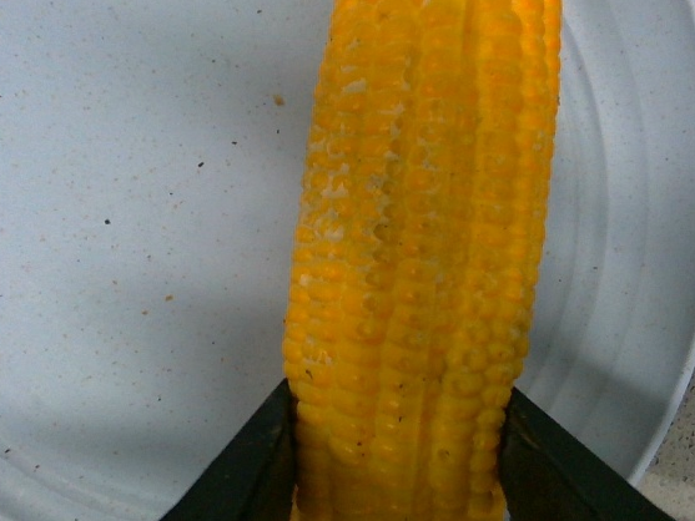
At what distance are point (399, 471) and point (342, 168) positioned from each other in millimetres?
51

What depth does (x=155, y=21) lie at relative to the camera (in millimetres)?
124

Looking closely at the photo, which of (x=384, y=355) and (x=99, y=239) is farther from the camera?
(x=99, y=239)

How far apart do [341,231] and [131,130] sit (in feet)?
0.236

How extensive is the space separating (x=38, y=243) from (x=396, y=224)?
9.2 centimetres

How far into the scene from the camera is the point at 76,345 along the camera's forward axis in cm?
12.1

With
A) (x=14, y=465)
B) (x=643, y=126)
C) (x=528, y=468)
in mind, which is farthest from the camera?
(x=643, y=126)

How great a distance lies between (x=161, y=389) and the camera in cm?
12.5

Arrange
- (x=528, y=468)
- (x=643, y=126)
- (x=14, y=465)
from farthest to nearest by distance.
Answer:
(x=643, y=126)
(x=14, y=465)
(x=528, y=468)

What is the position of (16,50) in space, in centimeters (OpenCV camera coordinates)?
(-7.7, -4.9, 11.6)

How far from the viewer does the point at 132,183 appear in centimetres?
12.5

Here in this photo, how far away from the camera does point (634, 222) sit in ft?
0.471

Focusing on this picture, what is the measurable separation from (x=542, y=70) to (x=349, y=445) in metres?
0.072

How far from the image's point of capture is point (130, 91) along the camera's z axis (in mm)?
124

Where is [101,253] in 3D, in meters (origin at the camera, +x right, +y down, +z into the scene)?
(-0.061, -0.002, 0.123)

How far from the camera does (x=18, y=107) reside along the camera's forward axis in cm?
11.8

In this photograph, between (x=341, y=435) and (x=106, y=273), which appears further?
(x=106, y=273)

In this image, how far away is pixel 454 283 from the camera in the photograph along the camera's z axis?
0.081 meters

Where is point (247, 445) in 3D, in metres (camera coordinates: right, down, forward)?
(-0.016, 0.029, 0.077)

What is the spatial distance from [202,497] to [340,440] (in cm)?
2.4

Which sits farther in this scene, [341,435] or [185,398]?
[185,398]

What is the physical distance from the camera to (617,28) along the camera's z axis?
5.30 inches

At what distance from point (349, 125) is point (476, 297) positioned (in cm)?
3.6
